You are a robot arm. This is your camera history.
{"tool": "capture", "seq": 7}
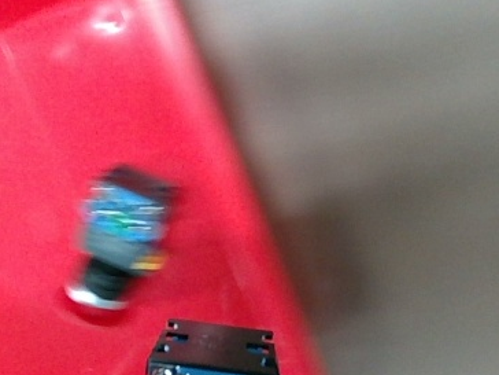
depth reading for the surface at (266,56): 24.1 cm
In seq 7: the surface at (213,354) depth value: 13.6 cm
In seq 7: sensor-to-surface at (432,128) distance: 24.4 cm
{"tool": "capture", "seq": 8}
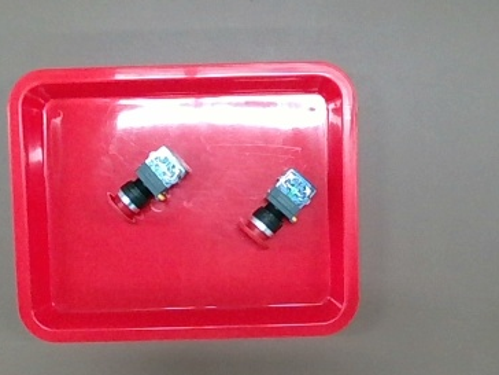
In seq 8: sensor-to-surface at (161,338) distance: 51.1 cm
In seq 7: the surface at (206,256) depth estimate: 27.4 cm
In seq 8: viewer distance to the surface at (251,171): 53.6 cm
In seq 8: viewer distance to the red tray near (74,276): 53.3 cm
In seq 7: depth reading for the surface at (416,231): 26.1 cm
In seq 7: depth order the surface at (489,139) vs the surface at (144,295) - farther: the surface at (144,295)
